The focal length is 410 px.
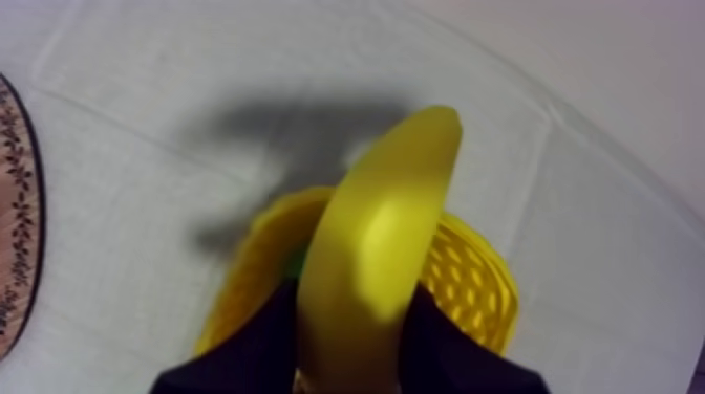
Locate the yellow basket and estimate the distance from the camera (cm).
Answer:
(477, 281), 26.7 cm

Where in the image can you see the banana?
(380, 246)

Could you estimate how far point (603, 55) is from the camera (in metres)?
0.29

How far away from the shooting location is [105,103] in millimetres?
268

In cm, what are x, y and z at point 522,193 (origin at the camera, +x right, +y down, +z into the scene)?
(14.6, -0.5, 35.6)

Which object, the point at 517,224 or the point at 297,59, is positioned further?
the point at 517,224

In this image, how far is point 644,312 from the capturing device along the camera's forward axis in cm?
40.2

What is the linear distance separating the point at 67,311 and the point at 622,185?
55.4 centimetres

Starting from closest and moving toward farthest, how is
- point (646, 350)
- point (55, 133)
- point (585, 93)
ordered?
point (55, 133) → point (585, 93) → point (646, 350)

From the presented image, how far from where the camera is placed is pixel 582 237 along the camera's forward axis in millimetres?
374

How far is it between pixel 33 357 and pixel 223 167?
0.24 metres

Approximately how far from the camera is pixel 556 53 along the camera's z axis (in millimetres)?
320

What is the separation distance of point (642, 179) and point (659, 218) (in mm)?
61

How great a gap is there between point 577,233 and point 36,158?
0.50 m

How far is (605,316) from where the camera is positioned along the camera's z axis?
0.38 m

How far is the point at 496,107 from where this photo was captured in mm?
352

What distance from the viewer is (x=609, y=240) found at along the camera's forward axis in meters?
0.38

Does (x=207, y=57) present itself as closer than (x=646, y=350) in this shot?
Yes

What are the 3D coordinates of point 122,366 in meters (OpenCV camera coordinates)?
(-0.193, 0.134, 0.264)
